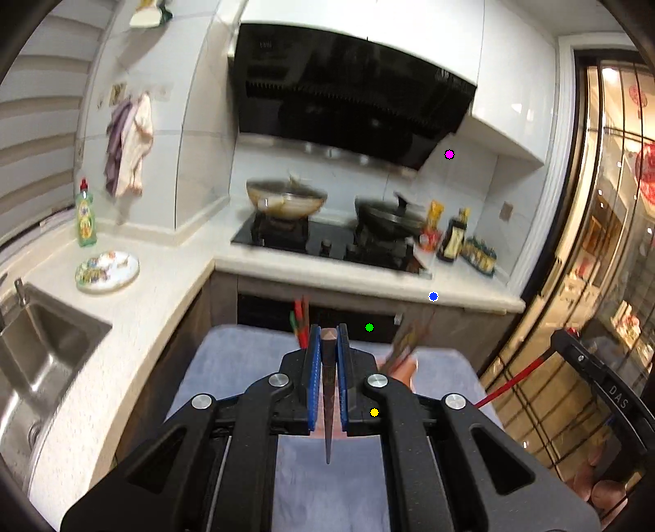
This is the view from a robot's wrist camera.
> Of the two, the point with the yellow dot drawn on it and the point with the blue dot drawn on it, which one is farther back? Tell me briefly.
The point with the blue dot drawn on it is farther.
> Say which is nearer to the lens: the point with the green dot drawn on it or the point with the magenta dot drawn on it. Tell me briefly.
The point with the green dot drawn on it, by the look of it.
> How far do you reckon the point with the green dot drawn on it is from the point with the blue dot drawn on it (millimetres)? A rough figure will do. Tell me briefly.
Around 258 mm.
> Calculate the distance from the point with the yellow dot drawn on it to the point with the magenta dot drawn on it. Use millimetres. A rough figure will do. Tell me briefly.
Roughly 1431 mm.
